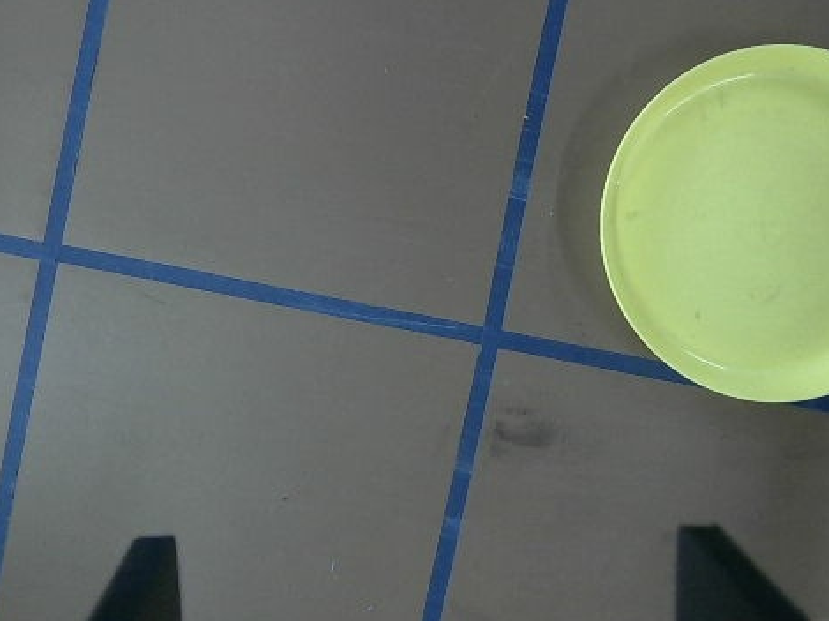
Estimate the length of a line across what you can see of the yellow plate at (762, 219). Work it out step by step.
Actual span ≈ 18.5 cm
Opposite edges: (760, 46), (760, 399)
Apparent span = 399 − 46 = 353 px
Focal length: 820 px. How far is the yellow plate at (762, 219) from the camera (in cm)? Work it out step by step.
Depth = focal length × actual span ÷ apparent span = 820 × 18.5 ÷ 353 = 43.0 cm
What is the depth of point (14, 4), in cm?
43.9
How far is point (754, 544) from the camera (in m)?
0.45
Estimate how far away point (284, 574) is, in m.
0.45
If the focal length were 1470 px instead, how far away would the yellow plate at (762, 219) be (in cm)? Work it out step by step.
Depth = focal length × actual span ÷ apparent span = 1470 × 18.5 ÷ 353 = 77.0 cm
